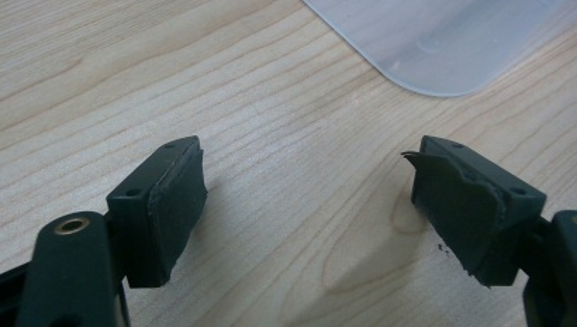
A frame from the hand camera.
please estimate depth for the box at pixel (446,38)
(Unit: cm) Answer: approx. 13.9 cm
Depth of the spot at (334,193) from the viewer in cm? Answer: approx. 10.8 cm
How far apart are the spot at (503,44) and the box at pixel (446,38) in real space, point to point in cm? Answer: approx. 2.6 cm
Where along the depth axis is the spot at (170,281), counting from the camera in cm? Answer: approx. 9.5 cm
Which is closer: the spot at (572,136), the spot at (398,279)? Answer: the spot at (398,279)
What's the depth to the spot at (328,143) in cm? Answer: approx. 11.6 cm
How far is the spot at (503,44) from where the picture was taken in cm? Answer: approx. 13.8 cm
